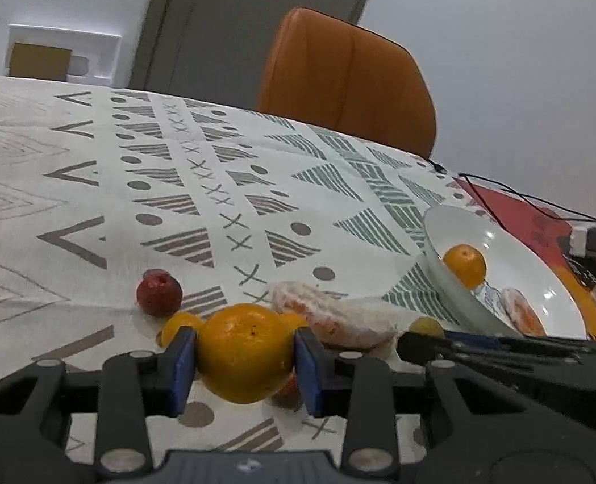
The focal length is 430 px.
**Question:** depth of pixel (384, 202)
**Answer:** 46.7 cm

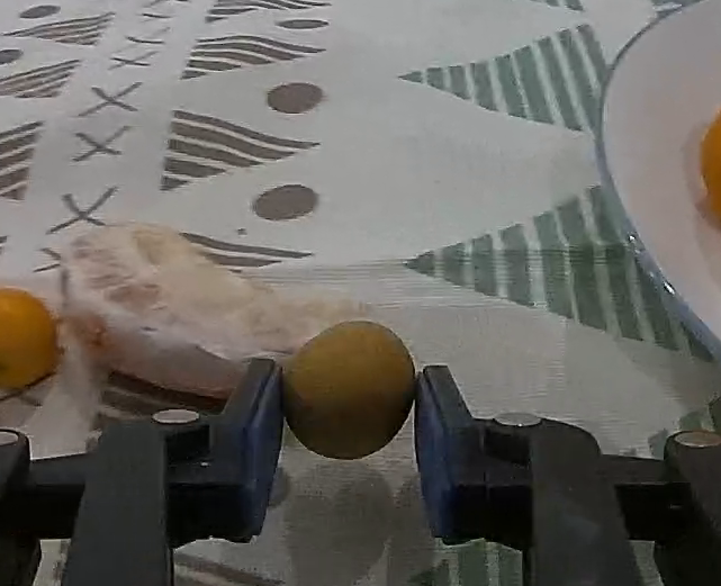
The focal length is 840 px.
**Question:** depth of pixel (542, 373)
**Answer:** 19.3 cm

